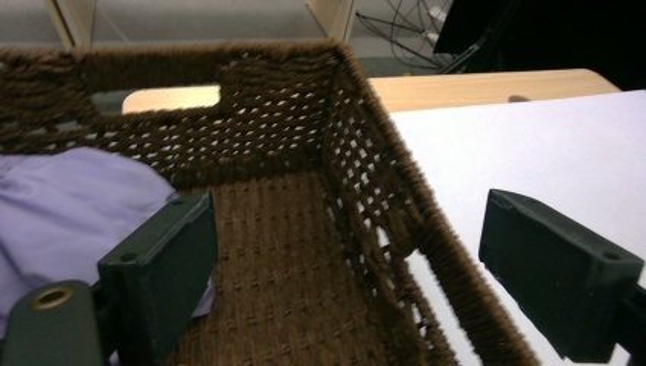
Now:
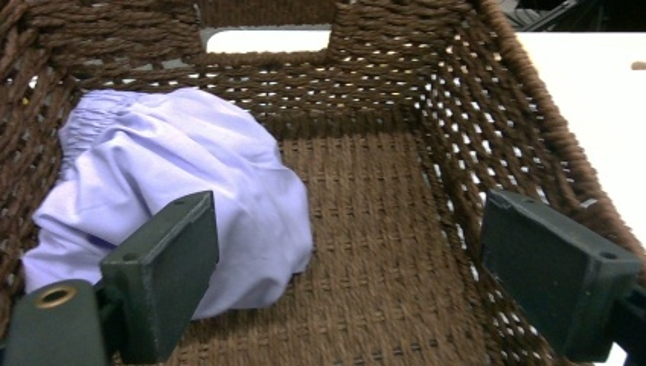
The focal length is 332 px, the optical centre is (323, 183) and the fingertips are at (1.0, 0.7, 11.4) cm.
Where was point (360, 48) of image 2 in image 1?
[251, 101]
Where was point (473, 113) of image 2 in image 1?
[352, 150]
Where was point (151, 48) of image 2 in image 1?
[41, 113]
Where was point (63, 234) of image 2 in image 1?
out of view
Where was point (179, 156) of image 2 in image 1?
[55, 213]
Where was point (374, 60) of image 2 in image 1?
[267, 110]
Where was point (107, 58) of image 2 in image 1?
out of view
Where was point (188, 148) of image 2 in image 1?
[65, 205]
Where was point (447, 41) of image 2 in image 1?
[328, 90]
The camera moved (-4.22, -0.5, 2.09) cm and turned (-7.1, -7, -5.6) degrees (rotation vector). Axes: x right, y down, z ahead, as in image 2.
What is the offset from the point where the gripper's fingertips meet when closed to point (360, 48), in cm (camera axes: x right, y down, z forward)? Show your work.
Match in image 1: (251, 101)
Lens distortion: small
With the camera's turn undone = (251, 101) rotated by (7.1, 7, 5.6) degrees = (301, 53)
Shift in x = 301 - 360 = -59 px
Pixels from centre = 301 - 323 = -22 px
Depth = (focal length × move right - pixels from centre × move ahead) / shift = (332 × (-4.22) - (-22) × 2.09) / (-59) = (-1401.04 - (-45.98)) / (-59) = -1355.06 / (-59) = 23.0 cm
Right of the camera = (x - centre x) × depth / focal length = (360 - 323) × 23.0 / 332 = 2.6 cm
Down from the camera = (y - centre y) × depth / focal length = (48 - 183) × 23.0 / 332 = -9.4 cm
Offset = (right, down, depth) - fingertips = (2.6, -9.4, 23.0) - (1.0, 0.7, 11.4) = (1.6, -10.1, 11.6) cm
Is that point where the fingertips would close? no
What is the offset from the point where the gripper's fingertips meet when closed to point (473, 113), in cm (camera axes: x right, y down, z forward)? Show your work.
Match in image 1: (352, 150)
Lens distortion: small
With the camera's turn undone = (352, 150) rotated by (7.1, 7, 5.6) degrees = (400, 112)
Shift in x = 400 - 473 = -73 px
Pixels from centre = 400 - 323 = 77 px
Depth = (focal length × move right - pixels from centre × move ahead) / shift = (332 × (-4.22) - 77 × 2.09) / (-73) = (-1401.04 - 160.93) / (-73) = -1561.97 / (-73) = 21.4 cm
Right of the camera = (x - centre x) × depth / focal length = (473 - 323) × 21.4 / 332 = 9.7 cm
Down from the camera = (y - centre y) × depth / focal length = (113 - 183) × 21.4 / 332 = -4.5 cm
Offset = (right, down, depth) - fingertips = (9.7, -4.5, 21.4) - (1.0, 0.7, 11.4) = (8.7, -5.2, 10.0) cm
Is that point where the fingertips would close? no
